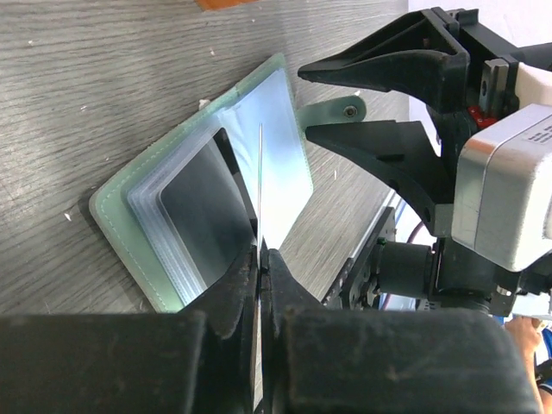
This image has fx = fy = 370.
I'd like to know which is nearer the camera: the point at (489, 311) or the point at (157, 59).
The point at (157, 59)
Determine the distance from the point at (489, 311) to the point at (447, 72). In m, please.
0.302 meters
Could you estimate how far the point at (244, 304) is from the camera in m?
0.086 meters
The point at (157, 59) and the point at (166, 208): distance in m?
0.061 meters
How far away from the viewer does the point at (447, 72) sit in m?
0.144 meters
Is the gap between the camera and the point at (547, 118) smaller than 0.28 meters?
Yes
depth from camera for the point at (402, 104)
In m, please.
0.565 meters
